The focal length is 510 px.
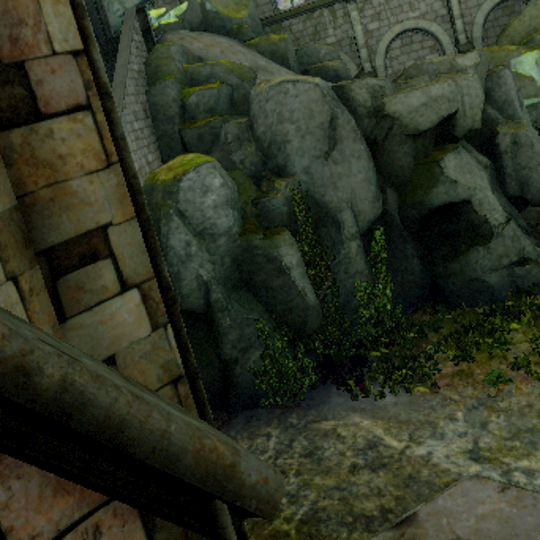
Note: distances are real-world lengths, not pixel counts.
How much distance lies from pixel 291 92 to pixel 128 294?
40.4 ft

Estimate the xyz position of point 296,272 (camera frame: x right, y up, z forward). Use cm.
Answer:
(60, 4, 1425)

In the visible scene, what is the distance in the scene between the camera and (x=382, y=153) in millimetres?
16162

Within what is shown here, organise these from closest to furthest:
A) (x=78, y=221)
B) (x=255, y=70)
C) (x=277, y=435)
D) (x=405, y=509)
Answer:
(x=78, y=221) → (x=405, y=509) → (x=277, y=435) → (x=255, y=70)

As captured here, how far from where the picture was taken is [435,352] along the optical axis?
15.3m

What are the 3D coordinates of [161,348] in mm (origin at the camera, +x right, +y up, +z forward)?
(-897, -609, 4149)

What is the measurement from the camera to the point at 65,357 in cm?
166

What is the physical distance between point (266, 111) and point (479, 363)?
8.79 metres

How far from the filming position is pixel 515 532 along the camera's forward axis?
2.21 metres

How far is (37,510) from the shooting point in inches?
67.8

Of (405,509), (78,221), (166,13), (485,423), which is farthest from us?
(166,13)

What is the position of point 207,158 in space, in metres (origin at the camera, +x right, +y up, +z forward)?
(-1.79, 3.17, 13.88)

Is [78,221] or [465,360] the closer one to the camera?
[78,221]

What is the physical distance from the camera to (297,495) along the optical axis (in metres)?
11.4

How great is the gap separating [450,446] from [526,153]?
1076 centimetres

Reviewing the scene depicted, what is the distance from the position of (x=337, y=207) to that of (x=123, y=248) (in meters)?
12.3

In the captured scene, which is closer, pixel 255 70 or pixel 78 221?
pixel 78 221

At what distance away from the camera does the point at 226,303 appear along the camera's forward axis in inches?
543

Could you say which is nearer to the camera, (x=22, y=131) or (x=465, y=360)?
(x=22, y=131)

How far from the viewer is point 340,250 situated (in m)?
15.7

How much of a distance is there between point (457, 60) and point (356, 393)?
11.7 m

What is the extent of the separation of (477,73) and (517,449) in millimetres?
12201

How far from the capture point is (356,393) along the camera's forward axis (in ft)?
46.4
